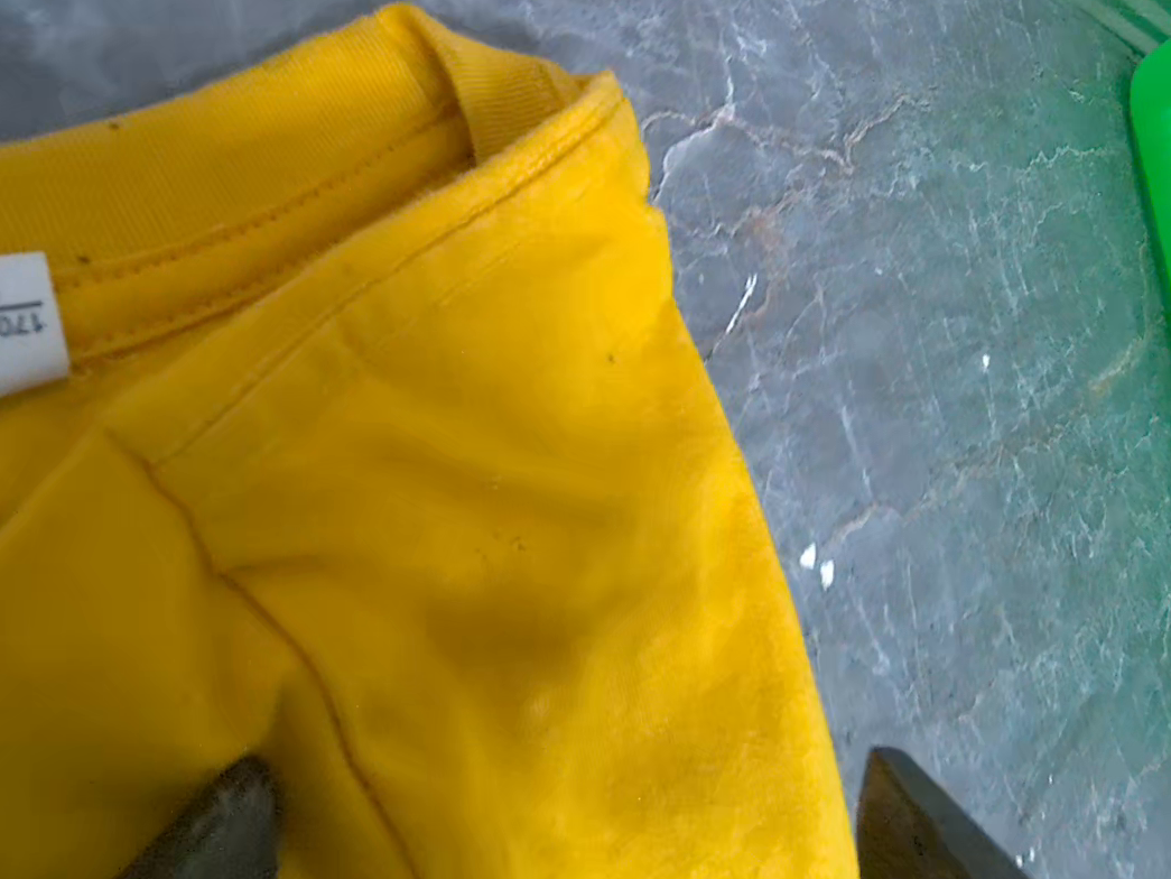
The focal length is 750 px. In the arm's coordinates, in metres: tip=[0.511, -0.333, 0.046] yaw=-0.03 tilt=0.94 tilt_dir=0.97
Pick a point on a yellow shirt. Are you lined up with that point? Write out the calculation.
Yellow shirt: pixel (363, 530)
Spot straight below the gripper: (501, 785)
Gap right in the picture ≈ -0.022 m
Gap up in the picture ≈ 0.033 m
Picture right, in the arm's axes = (cos(yaw), sin(yaw)) = (cos(-0.03), sin(-0.03)) = (1.000, -0.030)
Picture up, in the arm's axes = (-sin(yaw), cos(yaw)) = (0.030, 1.000)
Move = gap right × picture right + gap up × picture up = -0.022 × (1.000, -0.030) + 0.033 × (0.030, 1.000) = (-0.021, 0.034) m
Goal = tip + move = (0.511, -0.333) + (-0.021, 0.034) = (0.490, -0.299) m
Distance to move = √((-0.021)² + 0.034²) = 0.040 m
Lined up (within 0.02 m)? 0.040 ≥ 0.02, so no
